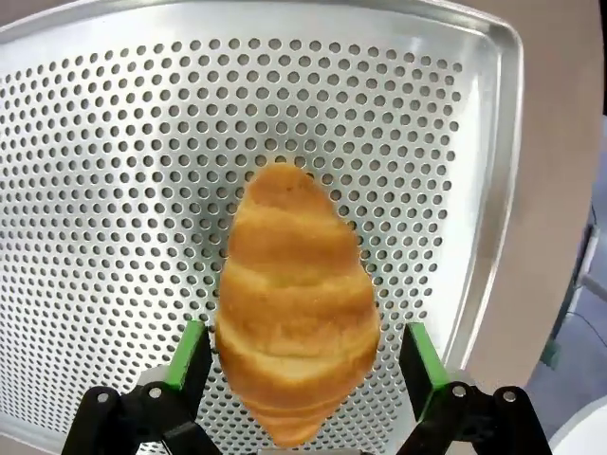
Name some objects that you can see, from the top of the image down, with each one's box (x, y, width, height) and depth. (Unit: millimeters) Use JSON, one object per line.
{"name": "perforated metal tray", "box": [0, 0, 523, 454], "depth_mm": 130}
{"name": "golden brown bread roll", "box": [216, 164, 163, 283], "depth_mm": 114}

